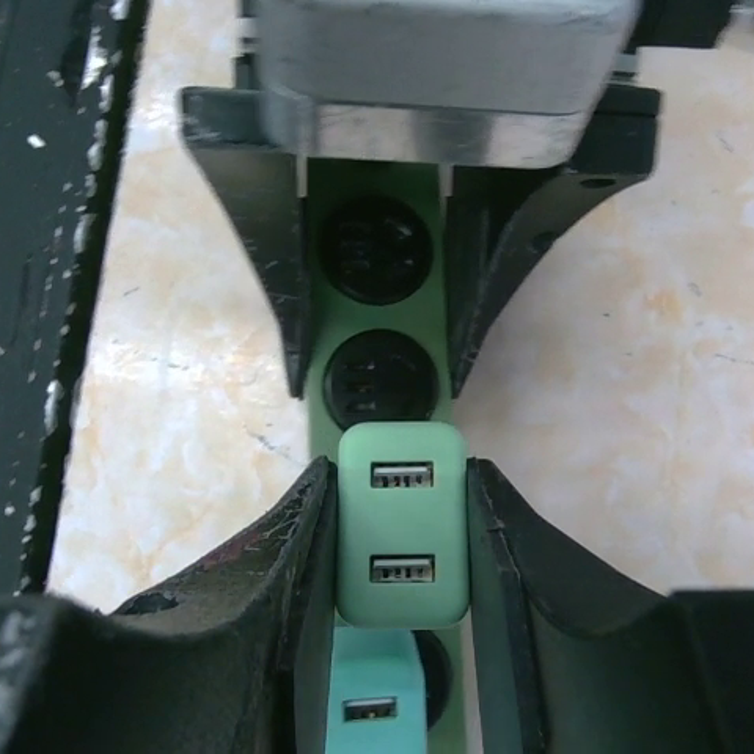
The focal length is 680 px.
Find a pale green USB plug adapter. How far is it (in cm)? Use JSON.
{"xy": [402, 566], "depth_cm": 12.9}
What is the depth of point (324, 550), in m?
0.107
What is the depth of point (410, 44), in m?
0.074
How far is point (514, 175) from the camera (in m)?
0.161
